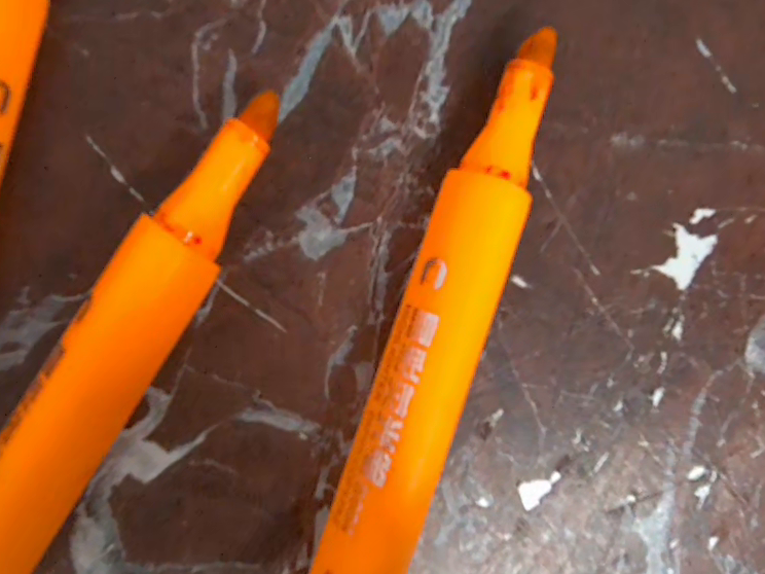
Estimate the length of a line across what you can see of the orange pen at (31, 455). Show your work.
Real size ≈ 1.5 cm
Edge pixels: (0, 436), (85, 489)
Apparent size = sqrt((85 - 0)^2 + (489 - 436)^2) = 100 px
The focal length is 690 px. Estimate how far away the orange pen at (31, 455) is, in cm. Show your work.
Depth = focal length * real size / apparent size = 690 * 1.5 / 100 = 10.3 cm
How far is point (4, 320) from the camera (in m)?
0.115
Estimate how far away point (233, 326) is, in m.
0.120
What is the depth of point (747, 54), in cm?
13.0
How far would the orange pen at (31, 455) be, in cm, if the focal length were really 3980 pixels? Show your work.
Depth = focal length * real size / apparent size = 3980 * 1.5 / 100 = 59.7 cm
